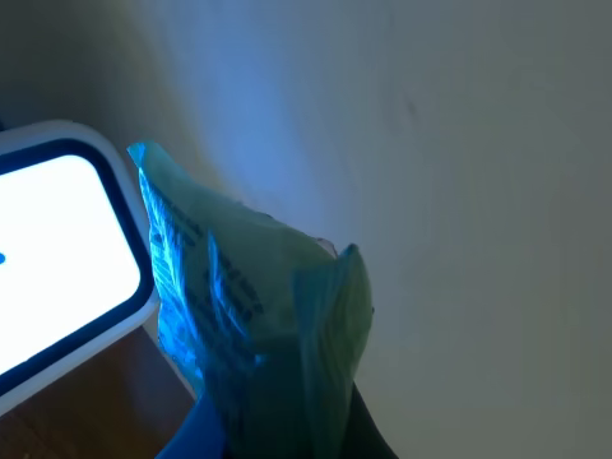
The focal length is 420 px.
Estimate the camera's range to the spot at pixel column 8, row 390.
0.131 meters
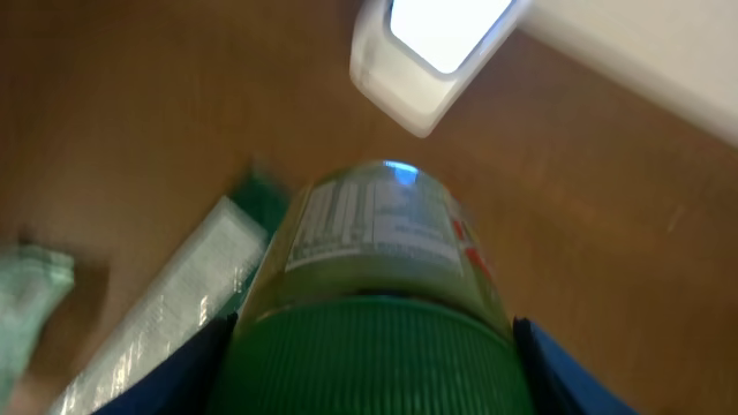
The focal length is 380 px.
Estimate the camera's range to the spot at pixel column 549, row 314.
0.317 meters
